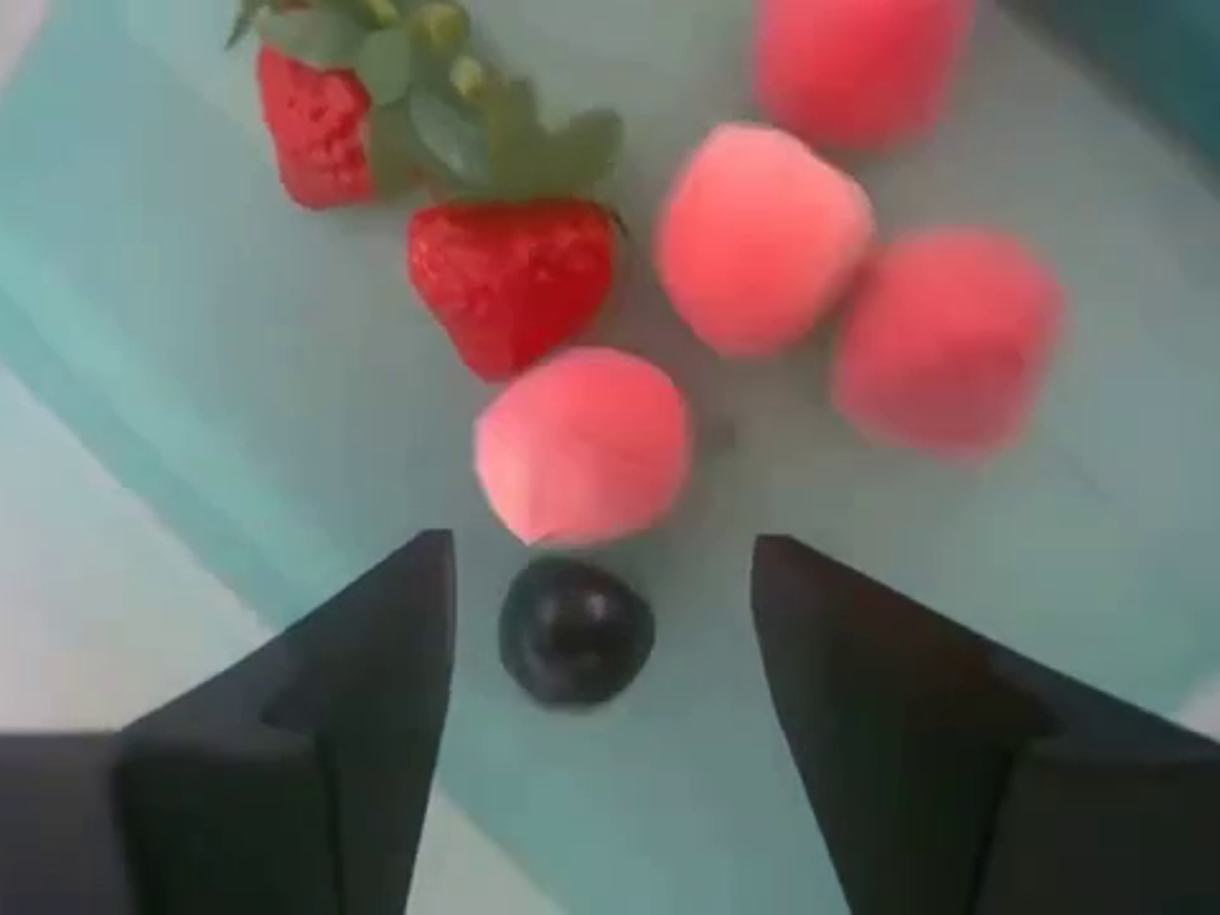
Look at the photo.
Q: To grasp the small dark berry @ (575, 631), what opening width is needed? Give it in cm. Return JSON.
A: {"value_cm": 2.5}
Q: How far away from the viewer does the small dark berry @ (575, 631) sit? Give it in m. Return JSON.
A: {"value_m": 0.136}
